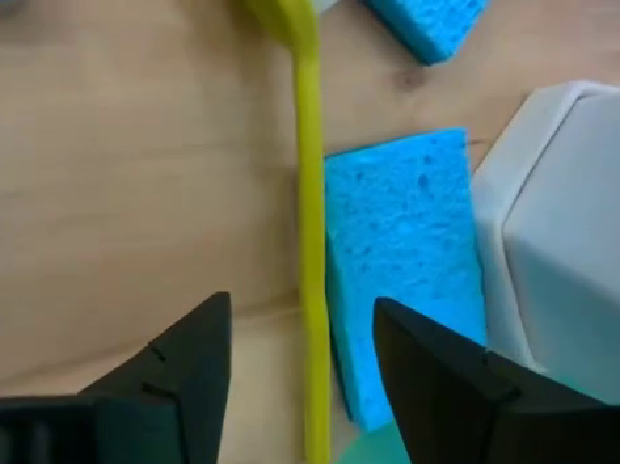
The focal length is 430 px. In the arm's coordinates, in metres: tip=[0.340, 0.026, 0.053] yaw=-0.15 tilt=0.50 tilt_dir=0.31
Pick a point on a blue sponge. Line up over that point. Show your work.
Blue sponge: pixel (401, 235)
Going straight down, the gripper lands at: (245, 279)
Error right in the picture ≈ 0.050 m
Error up in the picture ≈ 0.015 m
Picture right, in the arm's axes = (cos(yaw), sin(yaw)) = (cos(-0.15), sin(-0.15)) = (0.989, -0.149)
Picture up, in the arm's axes = (-sin(yaw), cos(yaw)) = (0.149, 0.989)
Move = error right · picture right + error up · picture up = 0.050 · (0.989, -0.149) + 0.015 · (0.149, 0.989) = (0.052, 0.007) m
Target = tip + move = (0.340, 0.026) + (0.052, 0.007) = (0.392, 0.033) m
Distance to move = √(0.052² + 0.007²) = 0.052 m
Lined up already (within 0.02 m)? 0.052 ≥ 0.02, so no
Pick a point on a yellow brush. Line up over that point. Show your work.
Yellow brush: pixel (296, 24)
Going straight down, the gripper lands at: (245, 279)
Error right in the picture ≈ 0.009 m
Error up in the picture ≈ 0.079 m
Picture right, in the arm's axes = (cos(yaw), sin(yaw)) = (cos(-0.15), sin(-0.15)) = (0.989, -0.149)
Picture up, in the arm's axes = (-sin(yaw), cos(yaw)) = (0.149, 0.989)
Move = error right · picture right + error up · picture up = 0.009 · (0.989, -0.149) + 0.079 · (0.149, 0.989) = (0.021, 0.077) m
Target = tip + move = (0.340, 0.026) + (0.021, 0.077) = (0.361, 0.103) m
Distance to move = √(0.021² + 0.077²) = 0.080 m
Lined up already (within 0.02 m)? 0.080 ≥ 0.02, so no
